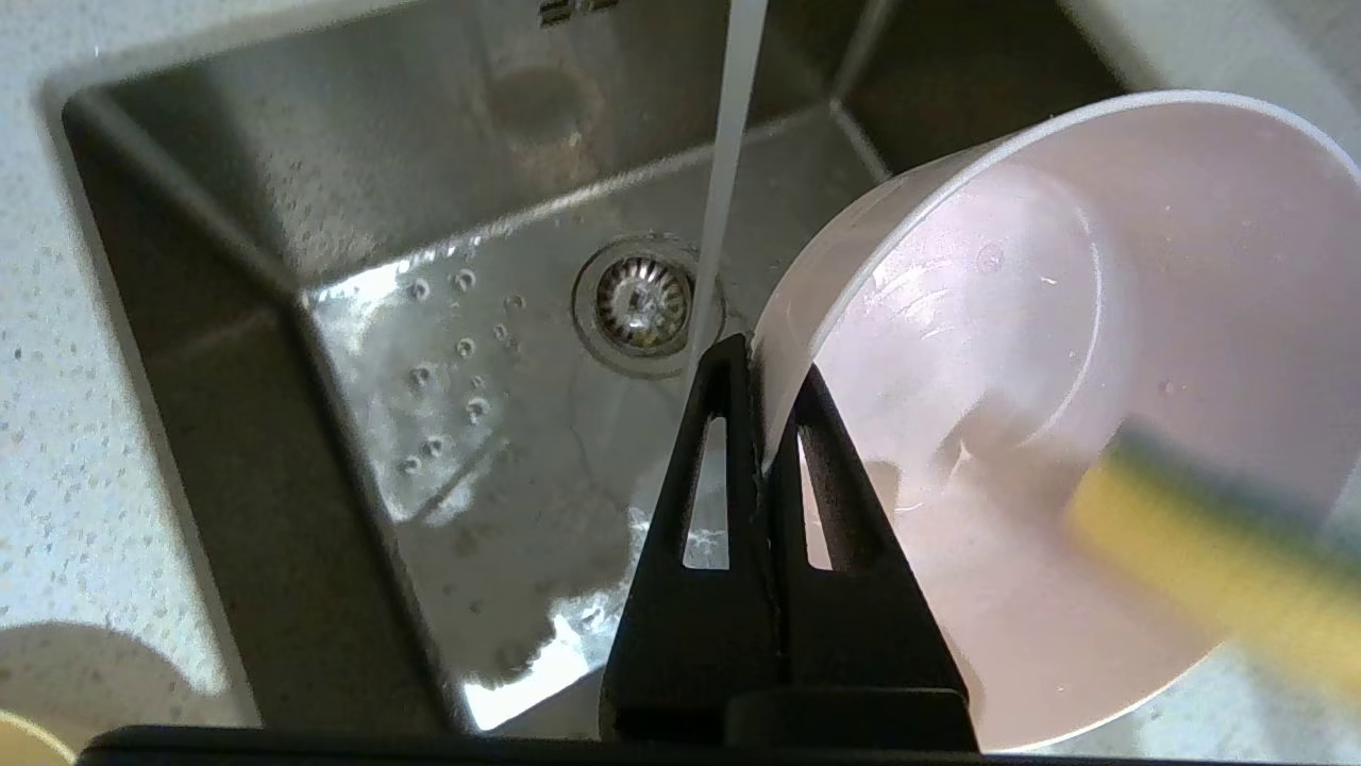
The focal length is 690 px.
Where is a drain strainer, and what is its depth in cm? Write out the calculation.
Pixel: (635, 280)
Endpoints: (573, 299), (692, 309)
Span in the image = sqrt((692 - 573)^2 + (309 - 299)^2) = 119 px
Actual span: about 9.3 cm
Distance = focal length * actual span / span in the image = 690 * 9.3 / 119 = 53.9 cm
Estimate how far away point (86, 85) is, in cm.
30.0
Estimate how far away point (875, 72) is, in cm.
55.9
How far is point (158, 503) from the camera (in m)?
0.245
